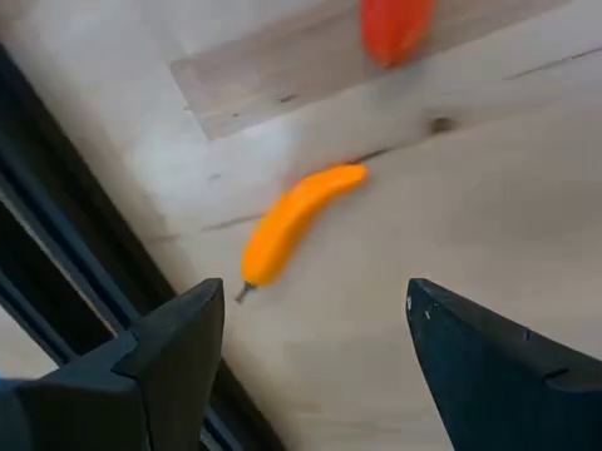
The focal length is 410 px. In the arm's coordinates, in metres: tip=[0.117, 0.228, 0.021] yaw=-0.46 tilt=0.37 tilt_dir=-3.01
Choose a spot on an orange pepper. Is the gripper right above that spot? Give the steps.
Orange pepper: at (300, 226)
Where the gripper would land: (343, 238)
Error right in the picture: about -0.012 m
Error up in the picture: about 0.009 m
Picture right, in the arm's axes = (cos(yaw), sin(yaw)) = (cos(-0.46), sin(-0.46)) = (0.896, -0.444)
Picture up, in the arm's axes = (-sin(yaw), cos(yaw)) = (0.444, 0.896)
Move = error right * picture right + error up * picture up = -0.012 * (0.896, -0.444) + 0.009 * (0.444, 0.896) = (-0.007, 0.013) m
New position = tip + move = (0.117, 0.228) + (-0.007, 0.013) = (0.110, 0.241) m
Length of the move = sqrt((-0.007)^2 + 0.013^2) = 0.015 m
Lined up (within 0.02 m)? 0.015 < 0.02, so yes
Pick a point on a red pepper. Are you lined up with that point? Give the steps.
Red pepper: at (394, 25)
Where the gripper would land: (343, 238)
Error right in the picture: about 0.009 m
Error up in the picture: about 0.065 m
Picture right, in the arm's axes = (cos(yaw), sin(yaw)) = (cos(-0.46), sin(-0.46)) = (0.896, -0.444)
Picture up, in the arm's axes = (-sin(yaw), cos(yaw)) = (0.444, 0.896)
Move = error right * picture right + error up * picture up = 0.009 * (0.896, -0.444) + 0.065 * (0.444, 0.896) = (0.037, 0.054) m
New position = tip + move = (0.117, 0.228) + (0.037, 0.054) = (0.154, 0.282) m
Length of the move = sqrt(0.037^2 + 0.054^2) = 0.065 m
Lined up (within 0.02 m)? 0.065 >= 0.02, so no
